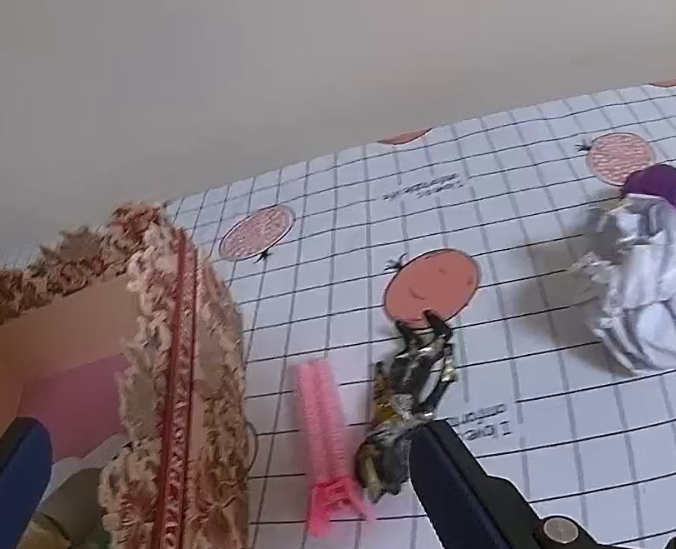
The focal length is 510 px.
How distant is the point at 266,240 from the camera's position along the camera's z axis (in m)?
0.439

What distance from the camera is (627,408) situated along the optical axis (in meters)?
0.242

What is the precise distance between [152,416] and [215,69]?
1.336ft

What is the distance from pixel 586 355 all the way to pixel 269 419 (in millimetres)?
197

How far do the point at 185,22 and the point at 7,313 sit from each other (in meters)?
0.333

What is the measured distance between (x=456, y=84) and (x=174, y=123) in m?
0.315

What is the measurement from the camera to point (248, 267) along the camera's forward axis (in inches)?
16.59

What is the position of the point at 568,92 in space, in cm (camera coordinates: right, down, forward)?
(25.9, -19.1, 49.4)

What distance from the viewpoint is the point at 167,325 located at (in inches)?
10.06

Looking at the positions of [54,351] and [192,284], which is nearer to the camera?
[192,284]

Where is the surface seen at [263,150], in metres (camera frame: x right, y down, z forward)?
(-0.081, -0.141, 0.567)

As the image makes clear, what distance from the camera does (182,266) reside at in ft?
0.986

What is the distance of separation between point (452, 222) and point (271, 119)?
25.8 cm

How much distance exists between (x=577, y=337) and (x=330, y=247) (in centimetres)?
20.3

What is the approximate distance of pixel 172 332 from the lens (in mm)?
258

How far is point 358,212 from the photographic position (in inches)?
16.80

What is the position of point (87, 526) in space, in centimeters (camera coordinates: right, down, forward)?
(-14.3, 15.4, 25.3)

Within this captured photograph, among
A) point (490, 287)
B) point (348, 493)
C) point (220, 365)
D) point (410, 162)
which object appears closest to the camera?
point (348, 493)

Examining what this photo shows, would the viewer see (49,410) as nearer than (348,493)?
No

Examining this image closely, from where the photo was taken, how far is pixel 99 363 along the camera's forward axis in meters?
0.389

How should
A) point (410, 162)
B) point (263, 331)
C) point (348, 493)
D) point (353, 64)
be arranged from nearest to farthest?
point (348, 493) < point (263, 331) < point (410, 162) < point (353, 64)

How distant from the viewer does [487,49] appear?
0.472 m

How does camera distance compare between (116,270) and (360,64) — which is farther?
(360,64)
